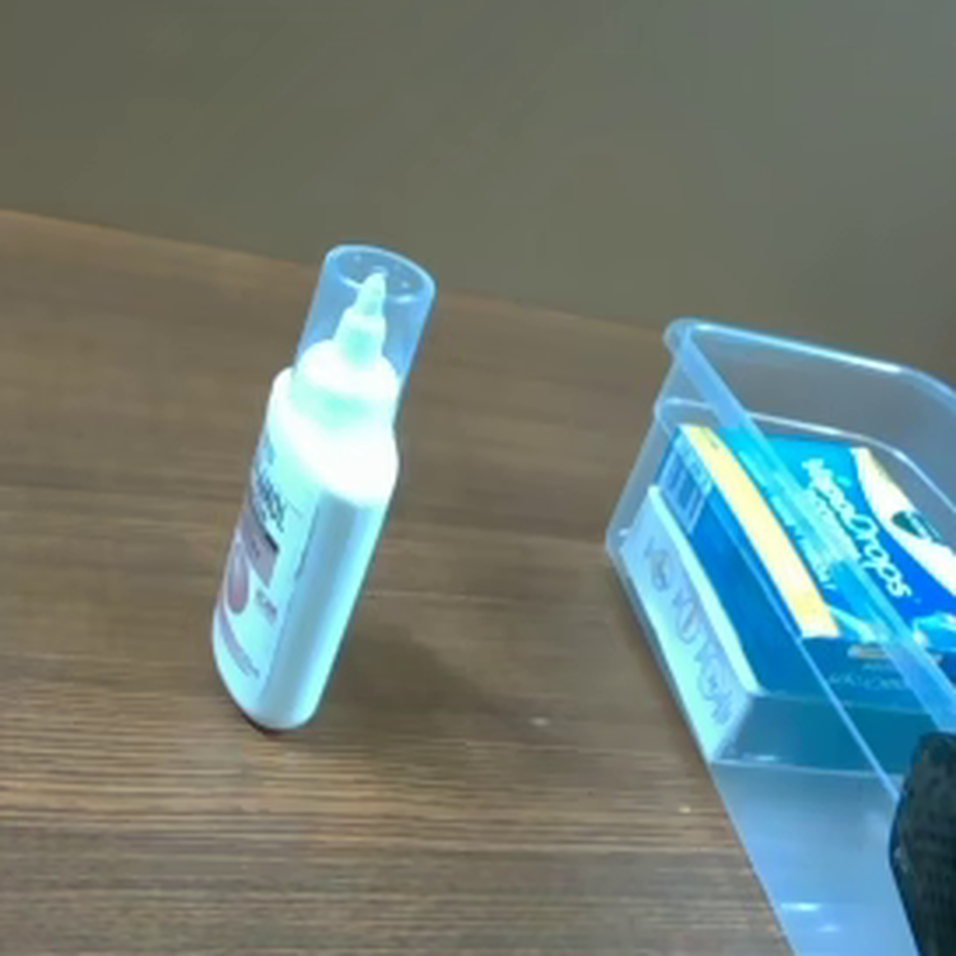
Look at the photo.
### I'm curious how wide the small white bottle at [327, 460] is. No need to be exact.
4 centimetres, roughly.

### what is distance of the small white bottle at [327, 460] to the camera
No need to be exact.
Around 29 centimetres.

